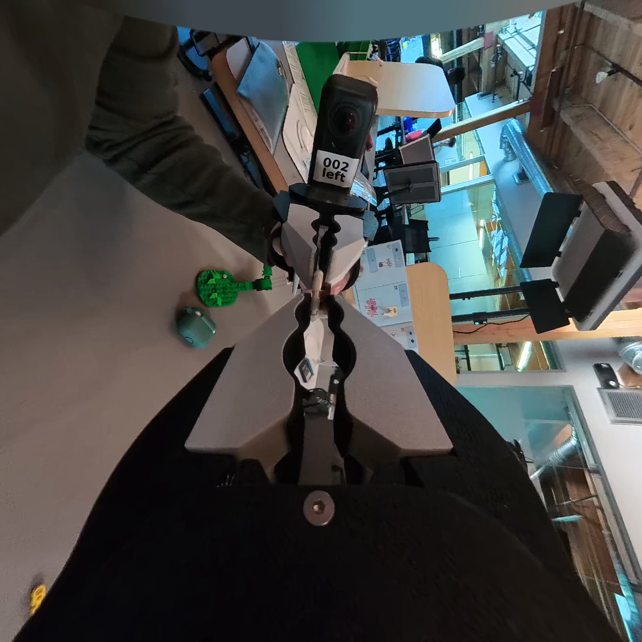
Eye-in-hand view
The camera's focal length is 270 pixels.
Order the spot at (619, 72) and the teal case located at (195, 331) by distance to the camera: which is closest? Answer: teal case located at (195, 331)
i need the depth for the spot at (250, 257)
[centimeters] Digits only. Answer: 56.7
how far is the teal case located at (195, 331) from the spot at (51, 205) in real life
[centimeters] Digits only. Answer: 20.3
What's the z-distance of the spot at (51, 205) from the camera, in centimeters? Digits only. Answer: 27.7
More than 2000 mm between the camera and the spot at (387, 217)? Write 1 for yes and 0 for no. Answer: 1
